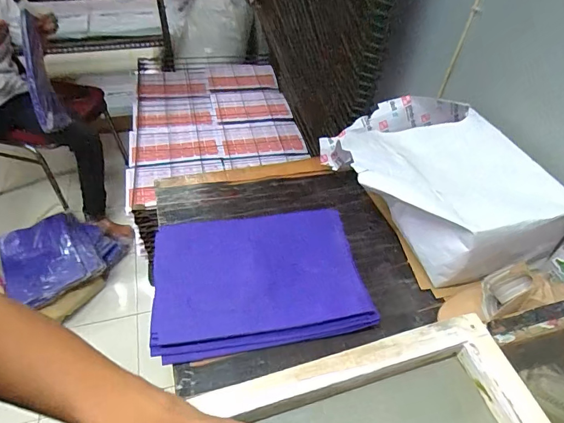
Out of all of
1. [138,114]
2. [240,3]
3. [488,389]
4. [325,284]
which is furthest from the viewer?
[240,3]

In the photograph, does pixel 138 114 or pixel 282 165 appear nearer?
pixel 282 165

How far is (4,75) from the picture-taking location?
1.435m

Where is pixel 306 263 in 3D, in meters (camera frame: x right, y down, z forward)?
(0.044, 0.096, 0.731)

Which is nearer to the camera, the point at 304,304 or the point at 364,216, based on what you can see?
the point at 304,304

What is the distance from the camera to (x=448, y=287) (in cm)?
72.7

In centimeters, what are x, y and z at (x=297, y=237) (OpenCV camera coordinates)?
(3.1, 5.0, 77.5)

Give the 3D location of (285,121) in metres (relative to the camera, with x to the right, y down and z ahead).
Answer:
(0.014, -0.378, 1.671)

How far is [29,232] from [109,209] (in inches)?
11.88

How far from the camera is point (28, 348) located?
0.317m

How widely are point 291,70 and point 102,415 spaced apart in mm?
1248

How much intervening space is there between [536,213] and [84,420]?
0.668 m

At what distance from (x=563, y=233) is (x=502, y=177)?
0.448 ft

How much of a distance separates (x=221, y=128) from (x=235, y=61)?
2.034 feet

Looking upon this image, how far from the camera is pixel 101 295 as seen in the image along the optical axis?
1.561 m

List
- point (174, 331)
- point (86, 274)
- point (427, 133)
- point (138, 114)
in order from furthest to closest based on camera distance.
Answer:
point (138, 114)
point (86, 274)
point (427, 133)
point (174, 331)

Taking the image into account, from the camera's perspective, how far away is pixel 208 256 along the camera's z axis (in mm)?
727

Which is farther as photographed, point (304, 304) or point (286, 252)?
point (286, 252)

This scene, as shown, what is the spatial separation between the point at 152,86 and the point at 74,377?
169.6 centimetres

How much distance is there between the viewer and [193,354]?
2.007ft

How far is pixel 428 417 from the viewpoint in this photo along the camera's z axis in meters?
0.430

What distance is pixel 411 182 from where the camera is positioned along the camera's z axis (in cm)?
67.9

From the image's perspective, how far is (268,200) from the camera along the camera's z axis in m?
0.876
